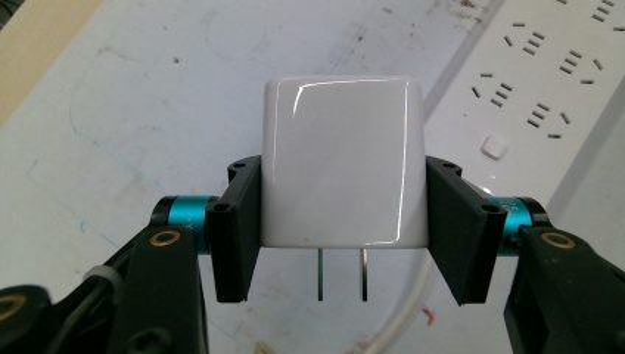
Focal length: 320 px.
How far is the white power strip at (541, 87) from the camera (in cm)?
19.5
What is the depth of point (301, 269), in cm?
22.2
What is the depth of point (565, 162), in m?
0.192
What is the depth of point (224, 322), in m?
0.219
